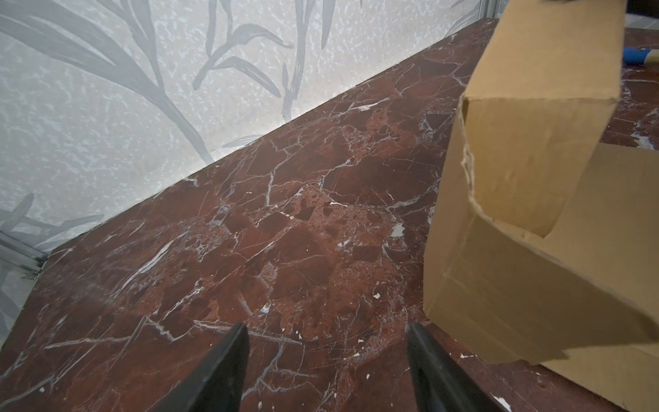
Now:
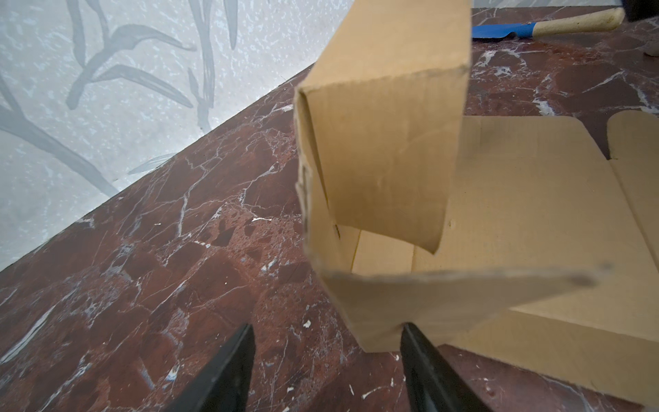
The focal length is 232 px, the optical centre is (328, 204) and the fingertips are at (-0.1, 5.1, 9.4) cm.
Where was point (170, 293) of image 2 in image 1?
[262, 249]
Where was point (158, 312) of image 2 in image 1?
[252, 261]
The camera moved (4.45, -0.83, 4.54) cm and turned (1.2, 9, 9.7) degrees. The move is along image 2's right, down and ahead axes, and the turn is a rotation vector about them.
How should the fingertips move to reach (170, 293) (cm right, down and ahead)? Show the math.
Same point in image 1: (262, 249)
Lens distortion: small
With the camera's turn undone = (262, 249) rotated by (-1.2, -9, -9.7) degrees = (230, 271)
Disparity in x = 230 - 170 = 60 px
Pixels from centre = 230 - 328 = -98 px
Depth = (focal length * move right - pixels from centre * move ahead) / disparity = (232 * 4.45 - (-98) * 4.54) / 60 = (1032.4 - (-444.92)) / 60 = 1477.32 / 60 = 24.6 cm
Right of the camera: about -16.8 cm
Down from the camera: about 8.9 cm
From the fingertips = (right, down, depth) - fingertips = (-16.8, 8.9, 24.6) - (-0.1, 5.1, 9.4) = (-16.7, 3.8, 15.2) cm
If I closed now, would that point be between the fingertips? no
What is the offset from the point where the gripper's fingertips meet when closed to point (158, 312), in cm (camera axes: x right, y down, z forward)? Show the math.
Same point in image 1: (252, 261)
Lens distortion: small
With the camera's turn undone = (252, 261) rotated by (-1.2, -9, -9.7) degrees = (221, 286)
Disparity in x = 221 - 158 = 63 px
Pixels from centre = 221 - 328 = -107 px
Depth = (focal length * move right - pixels from centre * move ahead) / disparity = (232 * 4.45 - (-107) * 4.54) / 63 = (1032.4 - (-485.78)) / 63 = 1518.18 / 63 = 24.1 cm
Right of the camera: about -17.7 cm
Down from the camera: about 10.5 cm
From the fingertips = (right, down, depth) - fingertips = (-17.7, 10.5, 24.1) - (-0.1, 5.1, 9.4) = (-17.6, 5.4, 14.7) cm
If I closed now, would that point be between the fingertips? no
